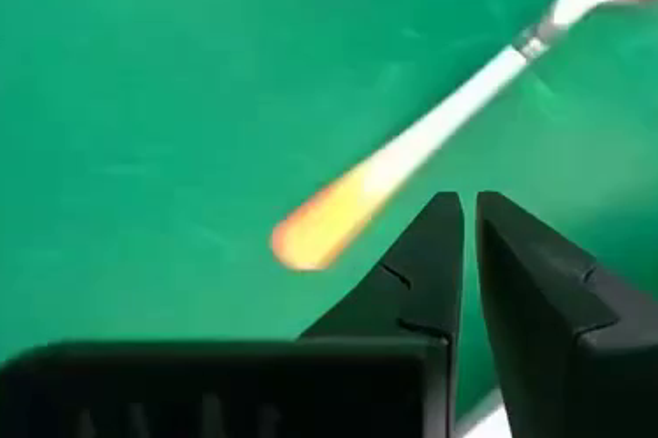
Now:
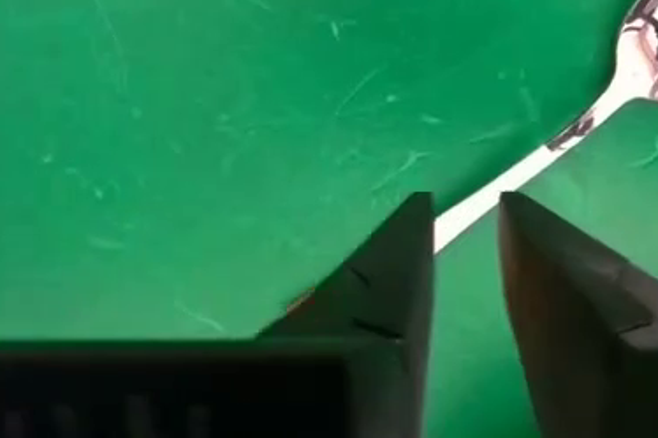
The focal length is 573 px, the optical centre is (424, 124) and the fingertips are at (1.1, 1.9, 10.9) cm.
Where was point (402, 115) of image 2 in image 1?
[383, 30]
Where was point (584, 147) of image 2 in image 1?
[552, 54]
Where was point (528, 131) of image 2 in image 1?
[498, 37]
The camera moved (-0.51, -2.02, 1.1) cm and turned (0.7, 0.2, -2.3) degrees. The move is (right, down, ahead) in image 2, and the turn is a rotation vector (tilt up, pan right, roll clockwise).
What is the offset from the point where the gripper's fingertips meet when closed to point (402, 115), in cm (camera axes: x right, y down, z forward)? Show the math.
In image 1: (383, 30)
Lens distortion: small
Corrected for the turn = (383, 30) rotated by (-0.7, -0.2, 2.3) degrees = (385, 36)
Disparity in y = 36 - 115 = -79 px
Pixels from centre = 36 - 124 = -88 px
Depth = (focal length * move down - pixels from centre * move ahead) / disparity = (573 * (-2.02) - (-88) * 1.1) / (-79) = (-1157.46 - (-96.8)) / (-79) = -1060.66 / (-79) = 13.4 cm
Right of the camera = (x - centre x) * depth / focal length = (402 - 424) * 13.4 / 573 = -0.5 cm
Down from the camera = (y - centre y) * depth / focal length = (115 - 124) * 13.4 / 573 = -0.2 cm
Offset = (right, down, depth) - fingertips = (-0.5, -0.2, 13.4) - (1.1, 1.9, 10.9) = (-1.6, -2.1, 2.5) cm
Is that point where the fingertips would close? no
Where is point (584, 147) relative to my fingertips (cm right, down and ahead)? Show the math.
In image 1: (552, 54)
Lens distortion: small
Corrected for the turn = (552, 54) rotated by (-0.7, -0.2, 2.3) degrees = (552, 66)
Disparity in y = 66 - 147 = -81 px
Pixels from centre = 66 - 124 = -58 px
Depth = (focal length * move down - pixels from centre * move ahead) / disparity = (573 * (-2.02) - (-58) * 1.1) / (-81) = (-1157.46 - (-63.8)) / (-81) = -1093.66 / (-81) = 13.5 cm
Right of the camera = (x - centre x) * depth / focal length = (584 - 424) * 13.5 / 573 = 3.8 cm
Down from the camera = (y - centre y) * depth / focal length = (147 - 124) * 13.5 / 573 = 0.5 cm
Offset = (right, down, depth) - fingertips = (3.8, 0.5, 13.5) - (1.1, 1.9, 10.9) = (2.7, -1.4, 2.6) cm
Is that point where the fingertips would close? no
